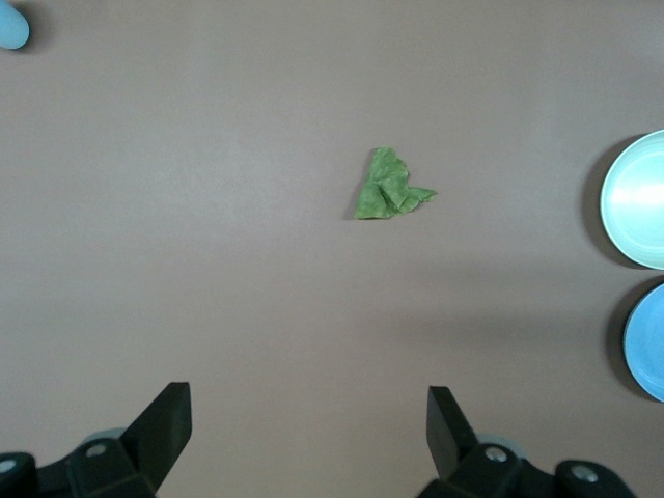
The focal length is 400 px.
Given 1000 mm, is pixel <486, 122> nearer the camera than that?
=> Yes
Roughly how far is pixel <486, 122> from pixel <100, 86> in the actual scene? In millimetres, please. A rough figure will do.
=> About 586 mm
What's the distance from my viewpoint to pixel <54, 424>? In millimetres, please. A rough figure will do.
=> About 654 mm
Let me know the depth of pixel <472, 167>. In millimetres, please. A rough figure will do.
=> About 593 mm
